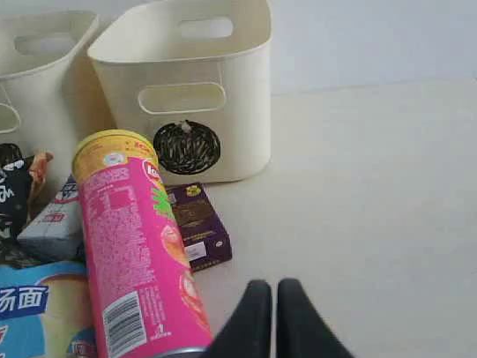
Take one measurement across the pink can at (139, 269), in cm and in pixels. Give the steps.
Physical size ≈ 6.3 cm
Endpoints: (89, 276), (188, 263)
Size in pixels = √((188 − 89)² + (276 − 263)²) = 100 px
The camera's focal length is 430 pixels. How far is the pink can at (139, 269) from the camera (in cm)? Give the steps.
Depth = focal length × physical size ÷ size in pixels = 430 × 6.3 ÷ 100 = 27.1 cm
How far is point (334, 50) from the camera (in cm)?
63.3
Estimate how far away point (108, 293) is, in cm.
26.3
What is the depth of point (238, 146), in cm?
45.1
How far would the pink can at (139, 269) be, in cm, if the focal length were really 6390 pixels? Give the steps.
Depth = focal length × physical size ÷ size in pixels = 6390 × 6.3 ÷ 100 = 402.6 cm
